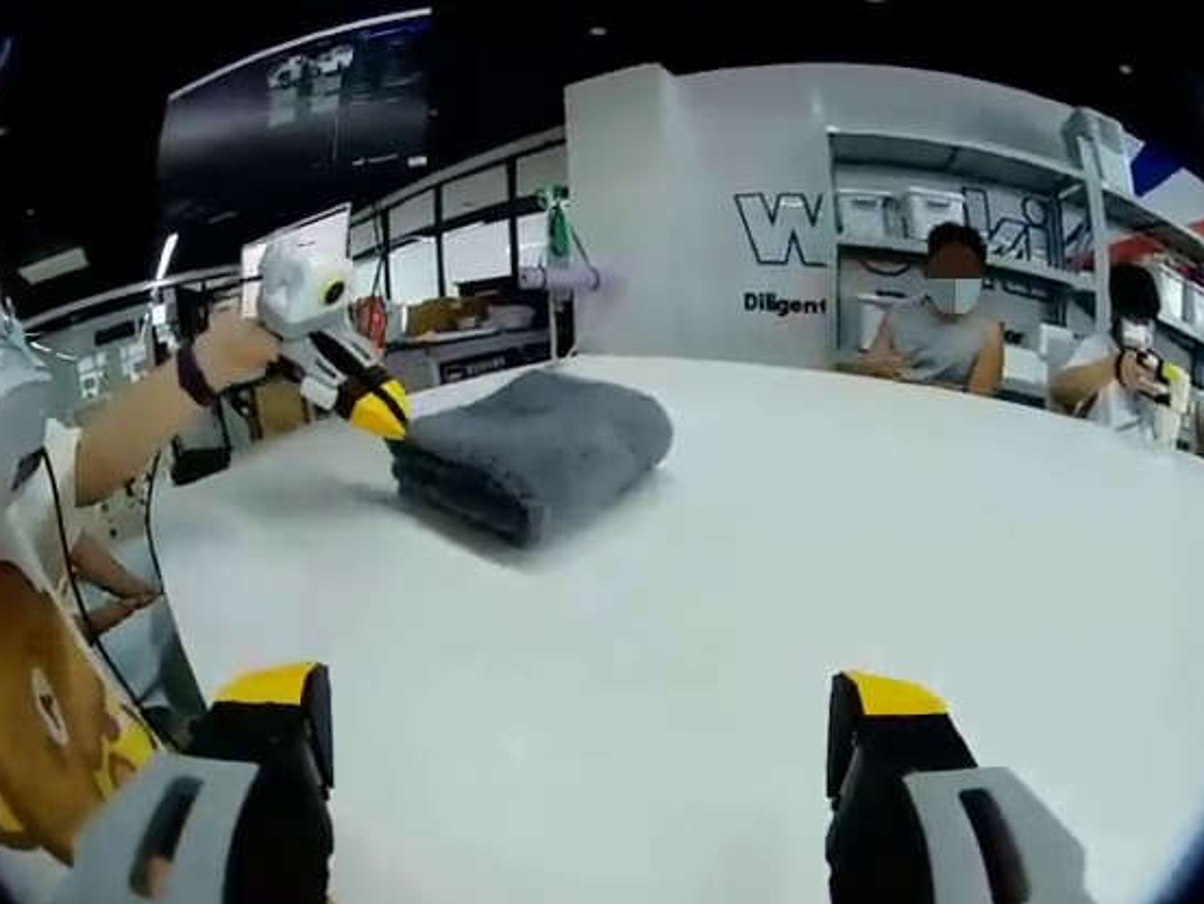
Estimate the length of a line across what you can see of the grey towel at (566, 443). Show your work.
True span ~ 22.8 cm
Edges: (426, 503), (659, 404)
Span in the image = sqrt((659 - 426)**2 + (503 - 404)**2) = 253 px
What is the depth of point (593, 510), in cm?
34.8
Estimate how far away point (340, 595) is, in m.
0.258
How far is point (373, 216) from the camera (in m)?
4.612
